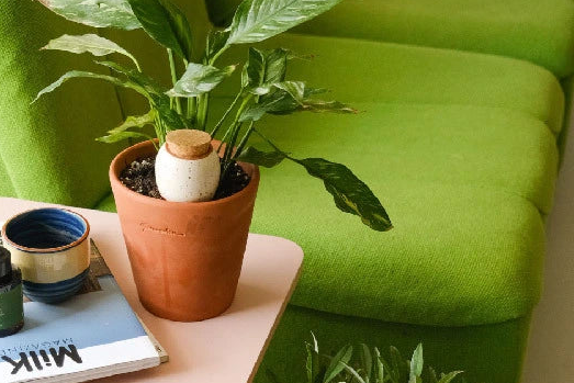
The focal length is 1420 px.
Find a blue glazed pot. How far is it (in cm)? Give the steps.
Location: (48, 251)
Opposite edges: (35, 209), (63, 300)
Apparent size = √((63 - 35)² + (300 - 209)²) = 95 px
Actual size ≈ 8.7 cm
Distance from the camera = focal length × actual size / apparent size = 1420 × 8.7 / 95 = 130.0 cm
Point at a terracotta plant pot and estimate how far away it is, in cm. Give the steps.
Location: (182, 245)
Opposite edges: (127, 148), (224, 311)
Apparent size = √((224 - 127)² + (311 - 148)²) = 190 px
Actual size ≈ 17.1 cm
Distance from the camera = focal length × actual size / apparent size = 1420 × 17.1 / 190 = 127.8 cm
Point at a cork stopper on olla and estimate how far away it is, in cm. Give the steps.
Location: (188, 144)
Opposite edges: (165, 142), (211, 146)
Apparent size = √((211 - 165)² + (146 - 142)²) = 46 px
Actual size ≈ 4.0 cm
Distance from the camera = focal length × actual size / apparent size = 1420 × 4.0 / 46 = 123.5 cm
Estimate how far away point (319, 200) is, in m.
1.75
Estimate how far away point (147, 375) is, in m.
1.26
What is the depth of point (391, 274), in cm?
164.9
